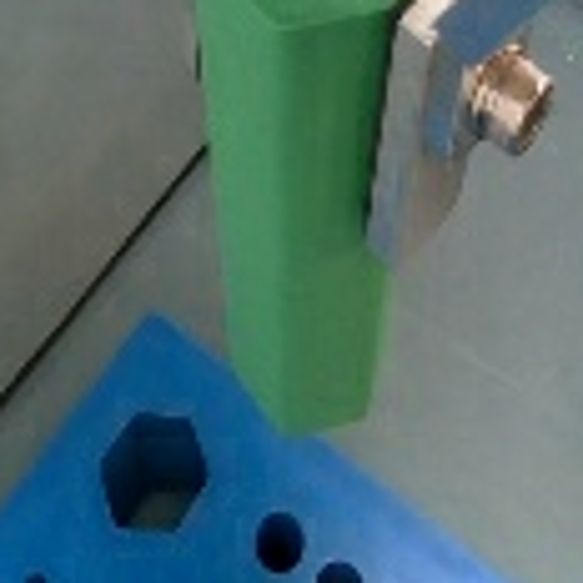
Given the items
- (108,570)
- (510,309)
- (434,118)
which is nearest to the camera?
(434,118)

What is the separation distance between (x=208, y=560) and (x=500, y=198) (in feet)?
0.810

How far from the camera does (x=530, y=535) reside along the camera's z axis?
35.3cm

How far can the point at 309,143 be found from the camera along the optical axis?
0.124m

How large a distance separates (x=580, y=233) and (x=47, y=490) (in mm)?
300

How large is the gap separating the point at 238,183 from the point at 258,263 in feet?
0.045

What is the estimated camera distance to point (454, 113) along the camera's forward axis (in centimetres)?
11.3

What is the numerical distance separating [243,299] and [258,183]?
3.5cm

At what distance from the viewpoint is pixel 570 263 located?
16.88 inches

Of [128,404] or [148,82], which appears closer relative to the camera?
[128,404]

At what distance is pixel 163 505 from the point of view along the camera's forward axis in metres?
0.356

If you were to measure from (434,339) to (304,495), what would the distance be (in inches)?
4.97

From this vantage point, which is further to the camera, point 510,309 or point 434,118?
point 510,309

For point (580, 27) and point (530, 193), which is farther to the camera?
point (580, 27)

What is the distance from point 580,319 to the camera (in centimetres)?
41.2

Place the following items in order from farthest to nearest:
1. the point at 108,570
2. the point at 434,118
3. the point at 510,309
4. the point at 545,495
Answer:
1. the point at 510,309
2. the point at 545,495
3. the point at 108,570
4. the point at 434,118

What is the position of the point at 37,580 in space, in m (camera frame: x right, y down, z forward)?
(-0.095, 0.081, 0.291)

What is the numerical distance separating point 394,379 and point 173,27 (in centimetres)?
19.7

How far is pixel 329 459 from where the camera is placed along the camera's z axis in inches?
12.31

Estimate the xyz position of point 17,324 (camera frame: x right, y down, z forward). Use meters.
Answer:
(-0.136, 0.012, 0.384)

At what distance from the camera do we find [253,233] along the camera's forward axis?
14.6 cm

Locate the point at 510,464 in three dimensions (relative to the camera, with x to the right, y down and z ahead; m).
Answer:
(0.101, 0.060, 0.370)

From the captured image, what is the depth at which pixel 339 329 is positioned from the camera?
16.0cm
